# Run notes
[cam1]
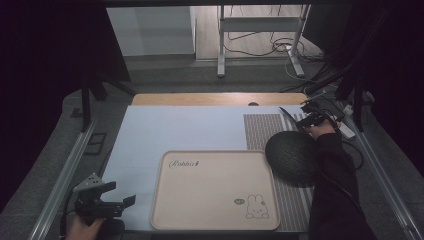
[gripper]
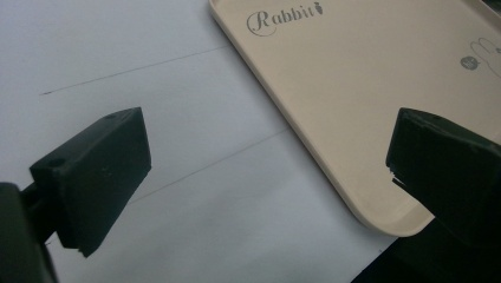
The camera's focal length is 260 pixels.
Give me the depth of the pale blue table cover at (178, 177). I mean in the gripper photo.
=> 16.4 cm, roughly.
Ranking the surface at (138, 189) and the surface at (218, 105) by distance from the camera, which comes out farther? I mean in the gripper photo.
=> The surface at (218, 105), by depth.
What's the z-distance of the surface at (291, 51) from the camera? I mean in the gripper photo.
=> Around 23.6 cm.
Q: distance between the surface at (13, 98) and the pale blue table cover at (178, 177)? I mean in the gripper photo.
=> 11.5 cm or so.
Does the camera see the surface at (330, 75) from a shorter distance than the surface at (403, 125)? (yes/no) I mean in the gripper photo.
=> No.
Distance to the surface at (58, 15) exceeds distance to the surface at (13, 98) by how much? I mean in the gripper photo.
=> Approximately 3.4 cm.
